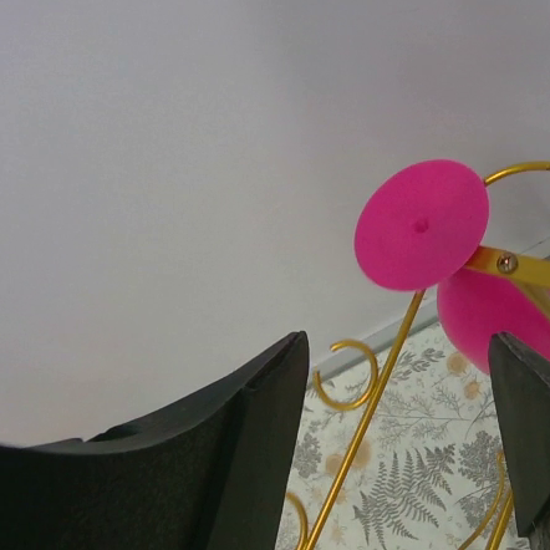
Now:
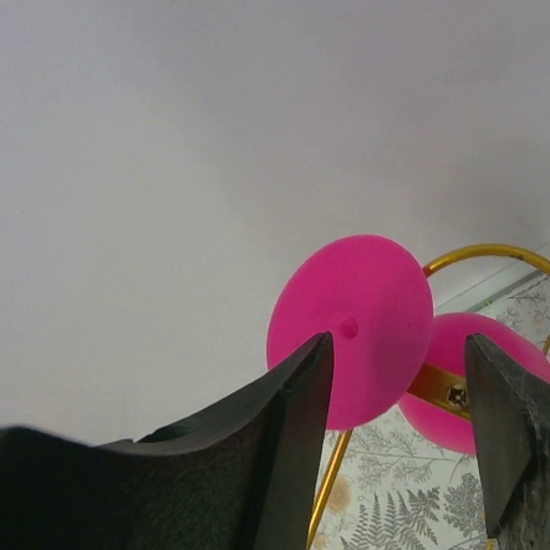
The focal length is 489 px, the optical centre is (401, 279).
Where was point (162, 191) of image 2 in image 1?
[247, 147]
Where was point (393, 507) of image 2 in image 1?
[411, 462]
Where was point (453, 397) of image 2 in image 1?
[501, 263]
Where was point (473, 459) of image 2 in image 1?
[488, 419]
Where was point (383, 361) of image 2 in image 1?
[450, 243]
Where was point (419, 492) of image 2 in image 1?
[436, 448]
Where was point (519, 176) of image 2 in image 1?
hidden
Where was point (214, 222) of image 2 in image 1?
[283, 180]
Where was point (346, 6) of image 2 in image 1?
[416, 1]
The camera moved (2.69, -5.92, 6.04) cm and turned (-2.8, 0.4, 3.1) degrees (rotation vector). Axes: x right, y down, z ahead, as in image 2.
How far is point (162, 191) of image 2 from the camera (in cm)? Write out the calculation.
Match in image 1: (247, 147)
Lens distortion: small
Without the rotation = (247, 147) rotated by (2.8, -0.4, -3.1) degrees = (233, 129)
Parallax in x = 233 - 162 = 71 px
Pixels from centre = 233 - 401 = -168 px
Depth = (focal length * move right - pixels from centre * move ahead) / parallax = (489 * 2.69 - (-168) * 6.04) / 71 = (1315.41 - (-1014.72)) / 71 = 2330.13 / 71 = 32.8 cm
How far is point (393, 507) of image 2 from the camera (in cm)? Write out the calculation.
Match in image 1: (411, 462)
Lens distortion: small
Without the rotation = (411, 462) rotated by (2.8, -0.4, -3.1) degrees = (417, 435)
Parallax in y = 435 - 507 = -72 px
Pixels from centre = 435 - 279 = 156 px
Depth = (focal length * move down - pixels from centre * move ahead) / parallax = (489 * (-5.92) - 156 * 6.04) / (-72) = (-2894.88 - 942.24) / (-72) = -3837.12 / (-72) = 53.3 cm
